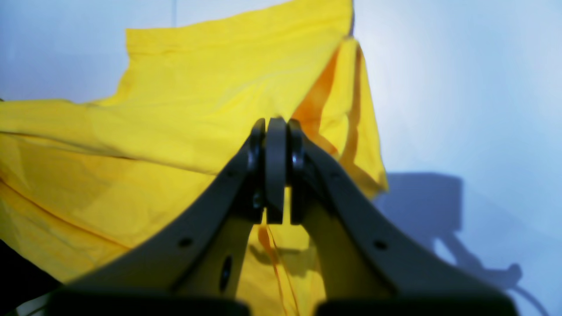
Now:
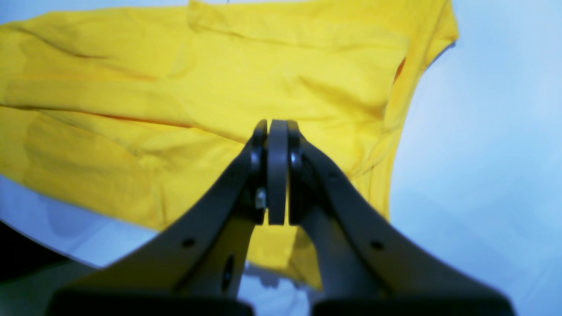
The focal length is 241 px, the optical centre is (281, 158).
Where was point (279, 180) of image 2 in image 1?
on the gripper
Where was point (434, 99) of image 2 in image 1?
[410, 127]
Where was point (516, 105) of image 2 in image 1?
[524, 130]
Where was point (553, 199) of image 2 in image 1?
out of view
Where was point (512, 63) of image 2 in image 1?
[517, 74]
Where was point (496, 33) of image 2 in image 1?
[492, 33]
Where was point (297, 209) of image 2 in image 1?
on the gripper
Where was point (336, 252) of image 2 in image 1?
on the gripper
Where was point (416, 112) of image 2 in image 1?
[389, 143]
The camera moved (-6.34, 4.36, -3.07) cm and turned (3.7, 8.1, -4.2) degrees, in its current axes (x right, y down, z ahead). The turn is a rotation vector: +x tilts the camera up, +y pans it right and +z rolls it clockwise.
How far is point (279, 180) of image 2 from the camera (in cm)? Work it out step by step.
Same point in image 1: it moves with the camera, so can't triangulate
Depth by eye ≈ 8.9 cm
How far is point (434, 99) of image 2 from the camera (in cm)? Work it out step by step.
Same point in image 1: (410, 127)
Lens distortion: small
Without the rotation = (410, 127) rotated by (-3.7, -8.1, 4.2) degrees = (370, 152)
Parallax in x = 370 − 434 = -64 px
Pixels from centre = 370 − 281 = 89 px
Depth = (focal length × move right − pixels from centre × move ahead) / parallax = (241 × (-6.34) − 89 × (-3.07)) / (-64) = (-1527.94 − (-273.23)) / (-64) = -1254.71 / (-64) = 19.6 cm
